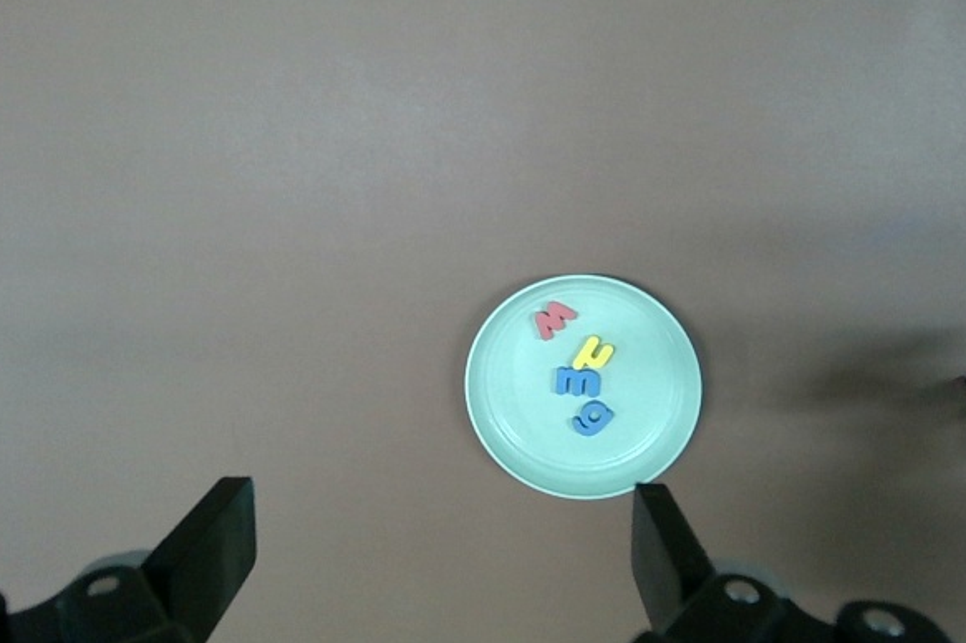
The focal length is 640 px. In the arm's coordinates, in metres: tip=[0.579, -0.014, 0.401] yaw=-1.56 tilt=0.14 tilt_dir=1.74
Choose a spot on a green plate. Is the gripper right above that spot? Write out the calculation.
Green plate: at (514, 421)
Where the gripper would land: (537, 293)
Offset right in the picture ≈ -0.023 m
Offset up in the picture ≈ -0.119 m
Picture right, in the arm's axes = (cos(yaw), sin(yaw)) = (cos(-1.56), sin(-1.56)) = (0.011, -1.000)
Picture up, in the arm's axes = (-sin(yaw), cos(yaw)) = (1.000, 0.011)
Move = offset right × picture right + offset up × picture up = -0.023 × (0.011, -1.000) + (-0.119) × (1.000, 0.011) = (-0.119, 0.022) m
Target = tip + move = (0.579, -0.014) + (-0.119, 0.022) = (0.460, 0.008) m
Length of the move = √((-0.119)² + 0.022²) = 0.121 m
Lined up (within 0.02 m)? 0.121 ≥ 0.02, so no
